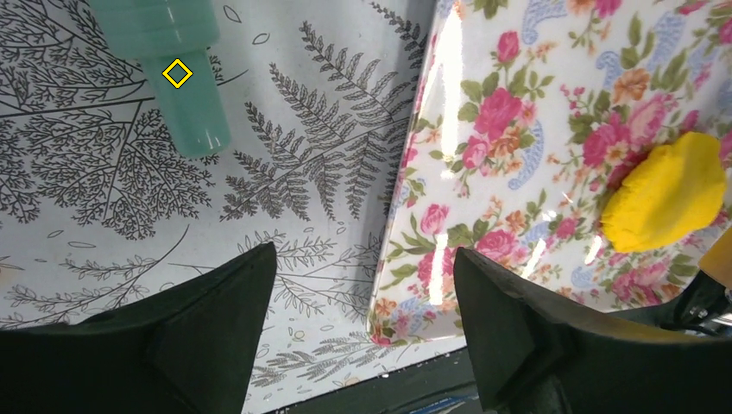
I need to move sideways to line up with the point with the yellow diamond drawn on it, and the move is 5.6 centimeters left.
